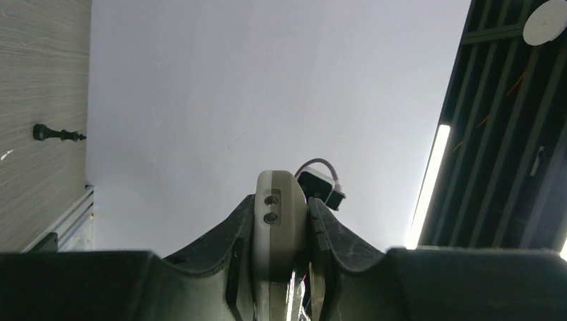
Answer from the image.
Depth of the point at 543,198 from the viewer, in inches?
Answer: 67.9 in, roughly.
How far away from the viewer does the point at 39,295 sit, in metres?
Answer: It's 0.032 m away.
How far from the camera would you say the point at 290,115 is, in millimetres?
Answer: Its depth is about 791 mm.
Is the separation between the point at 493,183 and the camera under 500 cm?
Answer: Yes.
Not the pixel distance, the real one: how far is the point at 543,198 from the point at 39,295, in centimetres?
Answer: Approximately 228.2 cm.
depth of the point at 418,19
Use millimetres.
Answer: 801 mm, roughly.
